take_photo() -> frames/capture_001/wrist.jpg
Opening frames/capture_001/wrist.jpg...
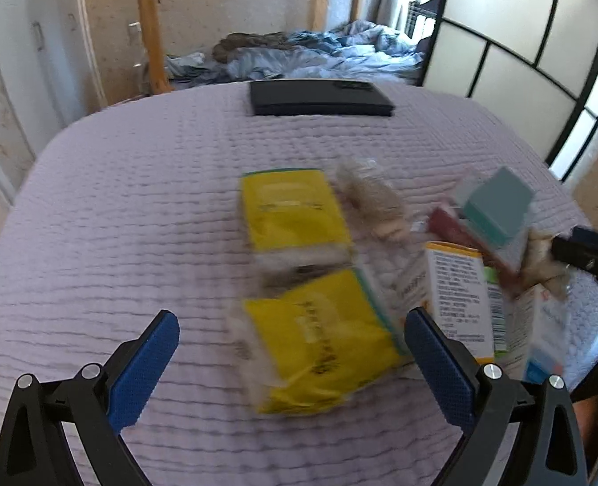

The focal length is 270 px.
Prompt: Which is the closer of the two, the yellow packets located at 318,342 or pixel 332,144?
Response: The nearer one is the yellow packets located at 318,342.

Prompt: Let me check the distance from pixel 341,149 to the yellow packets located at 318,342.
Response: 6.9 inches or so.

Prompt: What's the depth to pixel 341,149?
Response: The depth is 9.0 inches.

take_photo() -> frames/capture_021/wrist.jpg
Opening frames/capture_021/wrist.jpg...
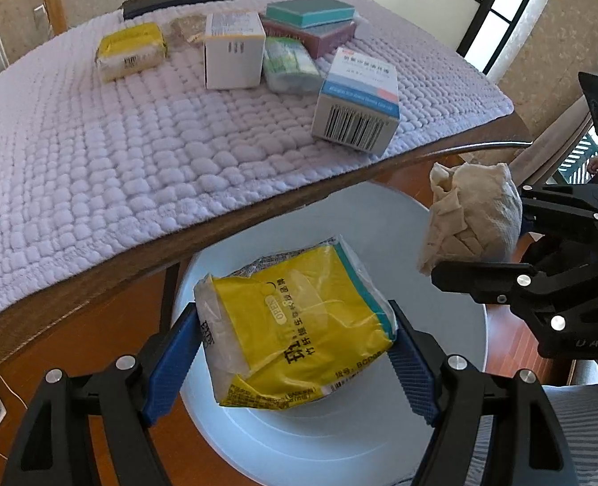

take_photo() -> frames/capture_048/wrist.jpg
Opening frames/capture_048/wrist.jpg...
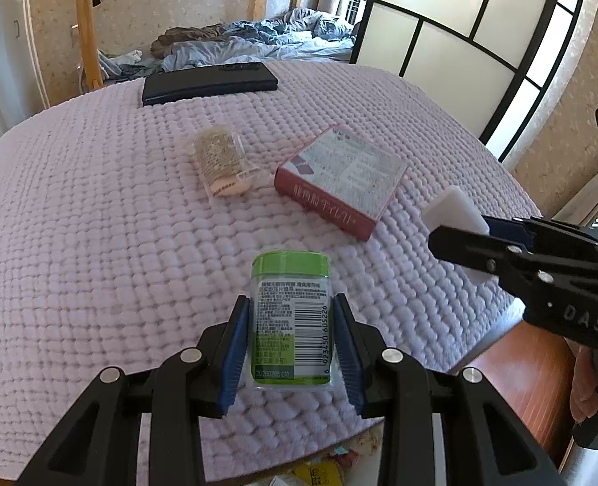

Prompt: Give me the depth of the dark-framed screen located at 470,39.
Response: Its depth is about 28.1 inches.

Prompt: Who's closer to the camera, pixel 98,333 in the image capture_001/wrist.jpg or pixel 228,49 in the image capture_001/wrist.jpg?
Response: pixel 98,333 in the image capture_001/wrist.jpg

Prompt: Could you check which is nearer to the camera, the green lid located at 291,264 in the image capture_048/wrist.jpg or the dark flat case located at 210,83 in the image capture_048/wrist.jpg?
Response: That's the green lid.

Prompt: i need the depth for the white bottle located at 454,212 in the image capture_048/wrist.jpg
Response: Looks like 4.9 inches.

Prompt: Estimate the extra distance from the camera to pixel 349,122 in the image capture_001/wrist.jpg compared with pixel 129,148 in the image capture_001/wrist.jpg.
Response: Just about 1.5 inches.

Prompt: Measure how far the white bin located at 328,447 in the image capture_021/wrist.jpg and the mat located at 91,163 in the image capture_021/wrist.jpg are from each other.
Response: roughly 12.2 inches

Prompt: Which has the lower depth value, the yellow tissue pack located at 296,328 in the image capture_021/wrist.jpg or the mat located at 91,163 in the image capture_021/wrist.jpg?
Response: Pretty sure it's the yellow tissue pack.

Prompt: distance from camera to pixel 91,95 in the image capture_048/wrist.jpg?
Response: Looks like 10.3 inches.

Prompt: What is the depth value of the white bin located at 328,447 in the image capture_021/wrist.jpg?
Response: The depth is 8.7 inches.

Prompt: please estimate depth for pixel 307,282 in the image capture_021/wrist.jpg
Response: Around 4.0 inches.

